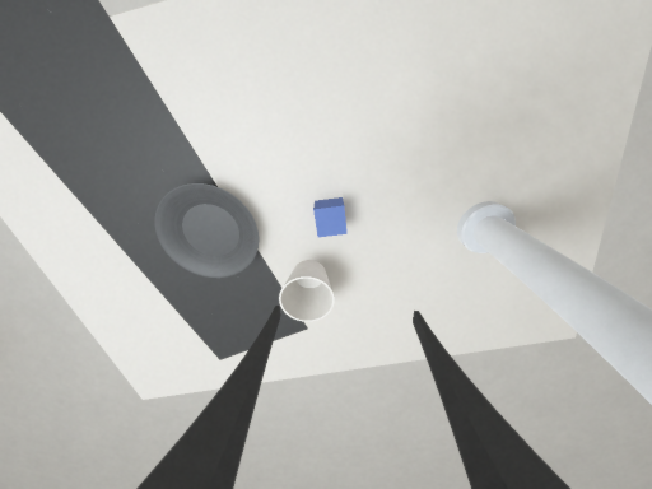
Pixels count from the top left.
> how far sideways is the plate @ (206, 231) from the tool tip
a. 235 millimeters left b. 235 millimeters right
a
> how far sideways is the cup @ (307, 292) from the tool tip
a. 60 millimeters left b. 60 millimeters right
a
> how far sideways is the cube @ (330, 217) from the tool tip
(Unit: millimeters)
16 millimeters left.
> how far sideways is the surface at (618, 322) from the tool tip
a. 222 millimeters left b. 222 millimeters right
b
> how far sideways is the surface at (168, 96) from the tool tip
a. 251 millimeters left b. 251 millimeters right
a
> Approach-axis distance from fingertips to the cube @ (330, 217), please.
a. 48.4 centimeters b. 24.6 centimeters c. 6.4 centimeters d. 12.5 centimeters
b
